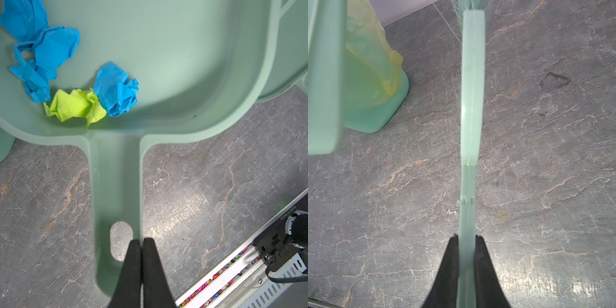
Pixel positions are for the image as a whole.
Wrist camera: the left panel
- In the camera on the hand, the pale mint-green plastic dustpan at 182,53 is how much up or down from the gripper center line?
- Approximately 9.0 cm up.
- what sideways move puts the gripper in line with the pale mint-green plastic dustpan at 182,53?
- Close to 2.7 cm to the right.
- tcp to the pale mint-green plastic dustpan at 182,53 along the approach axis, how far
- Something like 5.4 cm.
